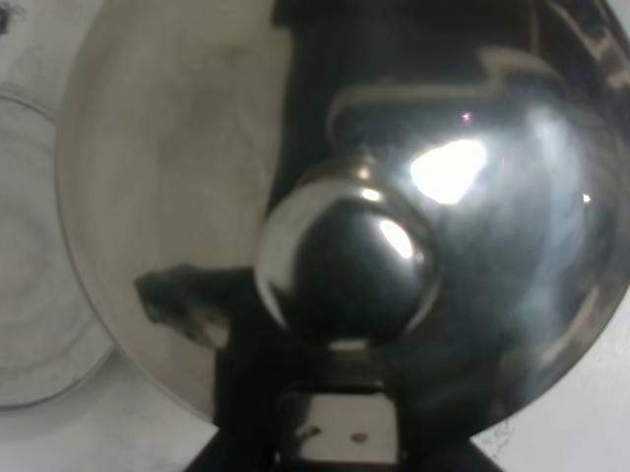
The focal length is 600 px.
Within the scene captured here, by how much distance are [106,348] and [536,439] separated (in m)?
0.127

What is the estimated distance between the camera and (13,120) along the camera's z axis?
6.74 inches

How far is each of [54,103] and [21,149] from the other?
0.055 ft

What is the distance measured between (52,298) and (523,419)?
140 mm

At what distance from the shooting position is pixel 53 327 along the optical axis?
0.589ft

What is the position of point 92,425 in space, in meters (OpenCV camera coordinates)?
(-0.069, 0.056, 0.183)

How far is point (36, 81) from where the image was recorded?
0.169 metres

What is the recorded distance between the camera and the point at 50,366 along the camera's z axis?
18.2cm

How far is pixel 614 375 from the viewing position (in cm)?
16.4

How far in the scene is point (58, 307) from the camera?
0.178 metres

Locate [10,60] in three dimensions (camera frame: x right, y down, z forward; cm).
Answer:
(-8.7, -5.1, 16.9)

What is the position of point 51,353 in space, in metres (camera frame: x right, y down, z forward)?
(-0.081, 0.034, 0.181)

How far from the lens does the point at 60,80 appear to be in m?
0.169

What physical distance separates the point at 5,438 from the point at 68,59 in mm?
117

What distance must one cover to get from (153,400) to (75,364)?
0.026 meters

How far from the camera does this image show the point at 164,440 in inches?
7.14

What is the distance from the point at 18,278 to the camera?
179 millimetres
